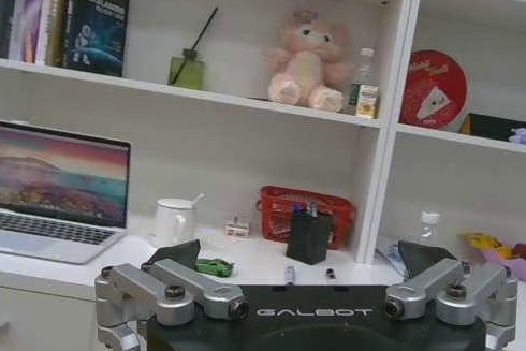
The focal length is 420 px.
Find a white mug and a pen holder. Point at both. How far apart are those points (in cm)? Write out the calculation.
White mug: pixel (175, 214), depth ≈ 85.4 cm
Pen holder: pixel (309, 237), depth ≈ 91.7 cm
Gap across the image ≈ 28.4 cm
Depth gap = 91.7 − 85.4 = 6.3 cm
Straight-line distance = √(gap across the image² + depth gap²) = √(28.4² + 6.3²) = 29.1 cm
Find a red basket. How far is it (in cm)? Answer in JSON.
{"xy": [276, 205], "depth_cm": 103.5}
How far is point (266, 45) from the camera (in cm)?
117.3
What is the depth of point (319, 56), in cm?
108.5
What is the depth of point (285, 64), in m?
1.082
